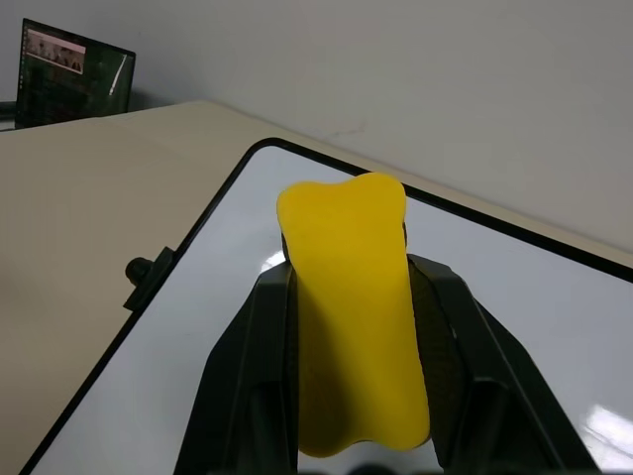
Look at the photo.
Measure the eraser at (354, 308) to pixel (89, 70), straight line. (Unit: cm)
93.4 centimeters.

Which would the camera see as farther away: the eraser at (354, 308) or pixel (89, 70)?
Pixel (89, 70).

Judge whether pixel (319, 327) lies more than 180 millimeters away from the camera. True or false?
False.

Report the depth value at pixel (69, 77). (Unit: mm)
818 millimeters.

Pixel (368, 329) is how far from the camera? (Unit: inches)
3.6 inches.

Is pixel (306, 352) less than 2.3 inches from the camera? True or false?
False.

